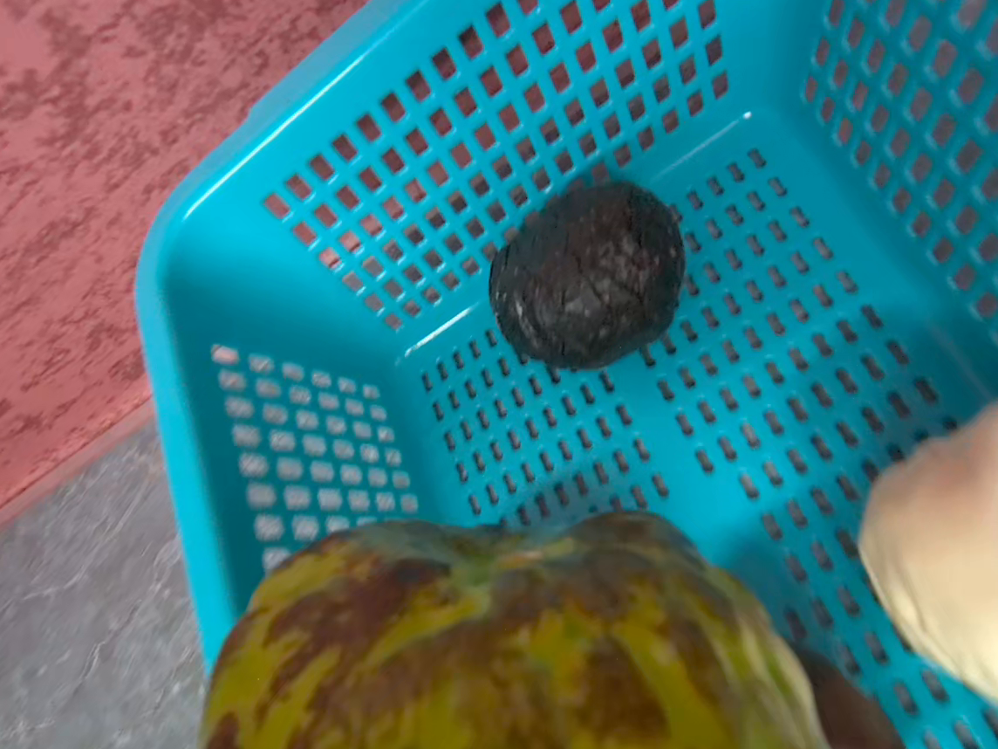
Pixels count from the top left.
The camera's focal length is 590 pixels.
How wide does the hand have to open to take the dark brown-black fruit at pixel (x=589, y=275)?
It measures about 6.9 cm.

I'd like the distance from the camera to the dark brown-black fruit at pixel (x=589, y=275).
Close to 19.5 cm.

